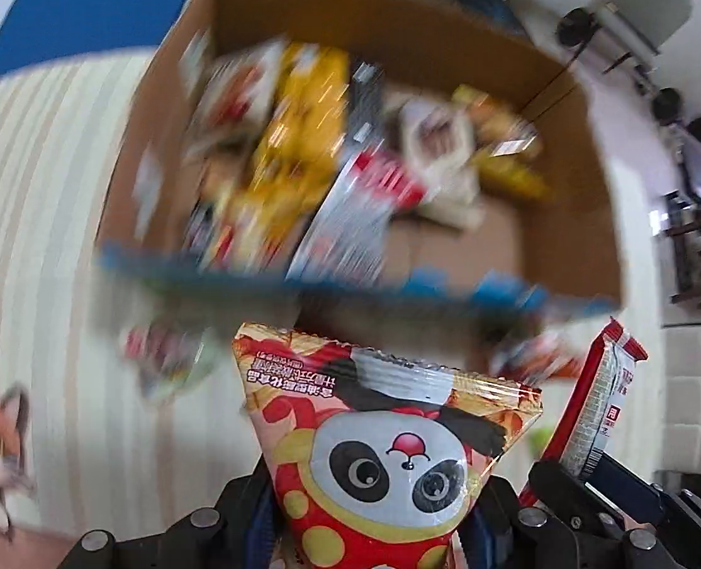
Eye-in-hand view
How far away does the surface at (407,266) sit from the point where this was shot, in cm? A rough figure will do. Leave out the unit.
30
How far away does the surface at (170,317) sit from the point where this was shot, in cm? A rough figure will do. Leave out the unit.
26
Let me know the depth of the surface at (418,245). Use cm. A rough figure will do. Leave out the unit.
31
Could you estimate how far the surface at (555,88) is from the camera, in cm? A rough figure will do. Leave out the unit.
31
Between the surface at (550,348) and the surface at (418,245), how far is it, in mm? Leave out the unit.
144
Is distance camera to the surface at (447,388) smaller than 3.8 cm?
nope
